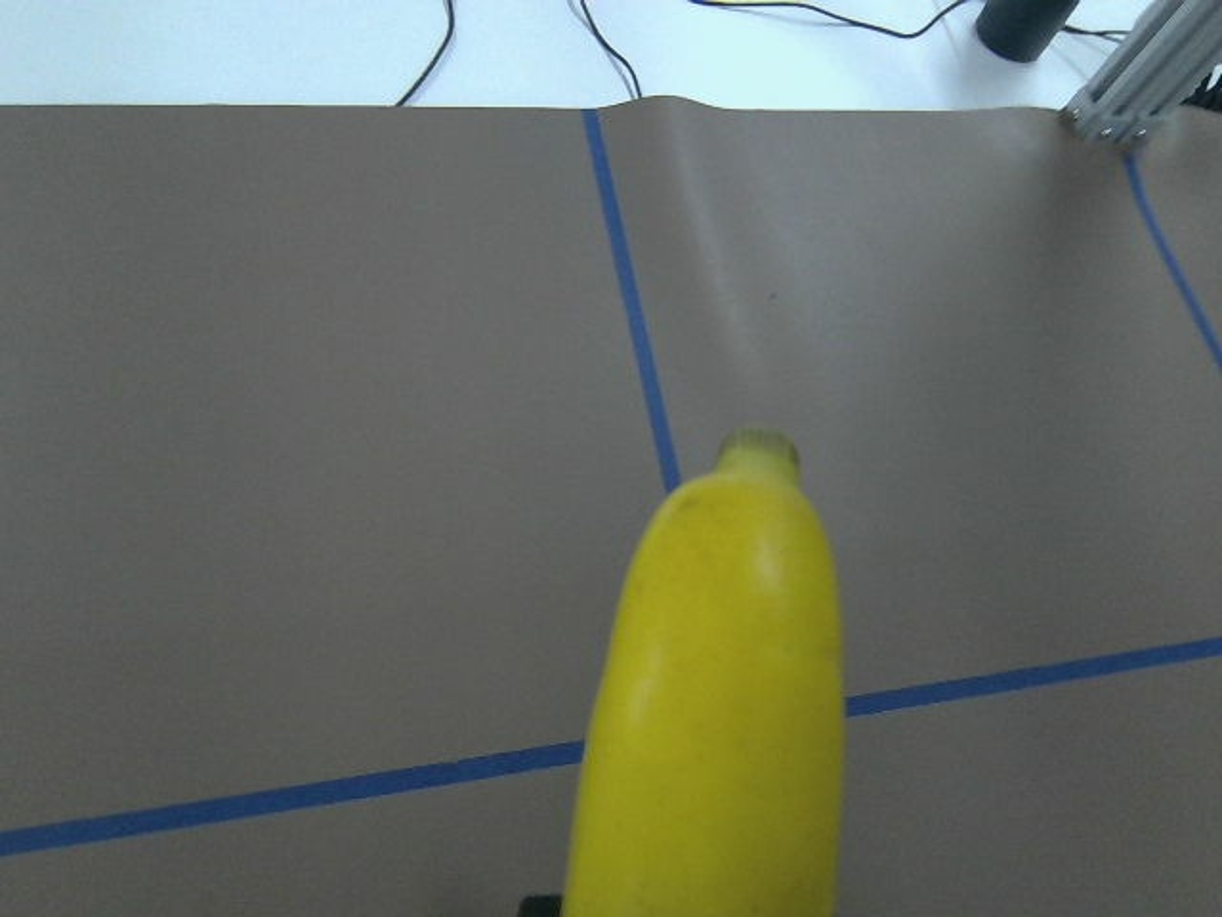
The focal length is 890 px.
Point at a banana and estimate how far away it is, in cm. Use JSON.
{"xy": [707, 816], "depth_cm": 10.6}
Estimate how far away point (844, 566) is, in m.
0.47
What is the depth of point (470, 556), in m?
0.46
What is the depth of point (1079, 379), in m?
0.53
